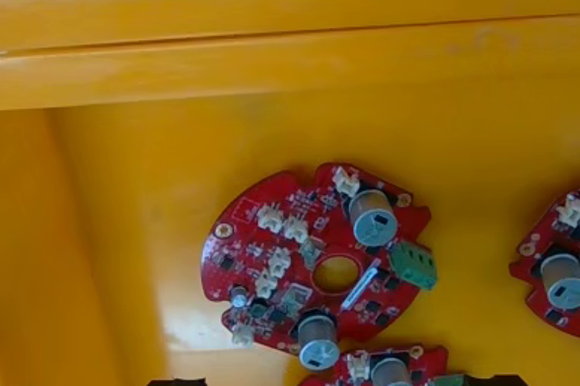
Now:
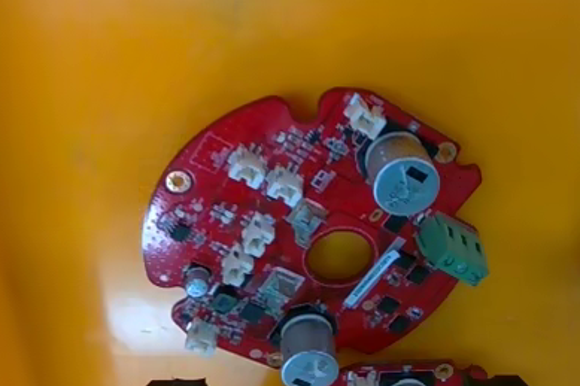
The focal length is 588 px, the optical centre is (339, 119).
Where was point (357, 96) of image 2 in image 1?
[340, 168]
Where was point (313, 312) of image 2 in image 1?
[320, 313]
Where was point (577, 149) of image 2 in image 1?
[496, 192]
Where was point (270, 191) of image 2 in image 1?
[286, 234]
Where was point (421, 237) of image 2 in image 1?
[391, 258]
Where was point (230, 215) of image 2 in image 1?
[259, 250]
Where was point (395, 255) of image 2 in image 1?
[375, 271]
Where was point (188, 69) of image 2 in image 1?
[226, 152]
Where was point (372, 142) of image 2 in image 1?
[351, 198]
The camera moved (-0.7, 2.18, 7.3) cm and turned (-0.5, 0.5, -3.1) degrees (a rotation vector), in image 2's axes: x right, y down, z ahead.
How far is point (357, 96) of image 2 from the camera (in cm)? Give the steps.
In image 1: (340, 168)
Lens distortion: small
Without the rotation = (340, 168) rotated by (0.5, -0.5, 3.1) degrees = (332, 163)
Parallax in y = 163 - 96 = 67 px
Pixels from centre = 163 - 119 = 44 px
Depth = (focal length · move down - pixels from centre · move ahead) / parallax = (588 · 2.18 - 44 · 7.3) / 67 = (1281.84 - 321.2) / 67 = 960.64 / 67 = 14.3 cm
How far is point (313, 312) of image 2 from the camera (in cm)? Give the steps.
In image 1: (320, 313)
Lens distortion: small
Without the rotation = (320, 313) rotated by (0.5, -0.5, 3.1) degrees = (305, 306)
Parallax in x = 305 - 313 = -8 px, too small to triangulate
Estimated depth ≈ 17.1 cm
